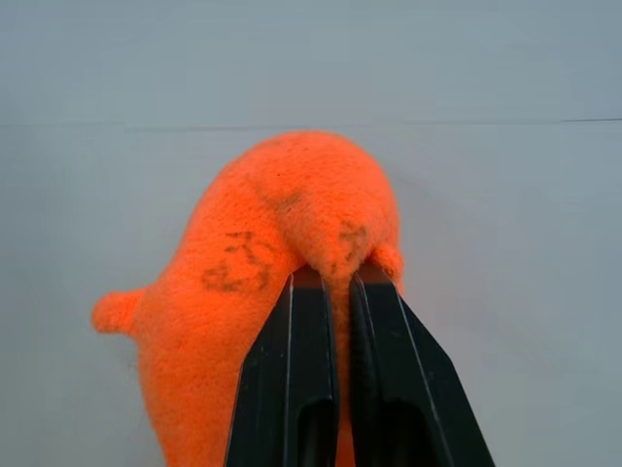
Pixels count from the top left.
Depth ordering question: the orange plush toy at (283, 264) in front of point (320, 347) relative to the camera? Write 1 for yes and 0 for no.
0
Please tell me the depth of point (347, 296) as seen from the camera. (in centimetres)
About 8 cm from the camera.
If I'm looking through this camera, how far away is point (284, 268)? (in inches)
Depth: 4 in.
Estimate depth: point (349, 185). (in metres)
I'd estimate 0.10 m.
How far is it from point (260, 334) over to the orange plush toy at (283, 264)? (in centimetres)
Roughly 3 cm in a straight line.
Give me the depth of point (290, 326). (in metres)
0.07 m.
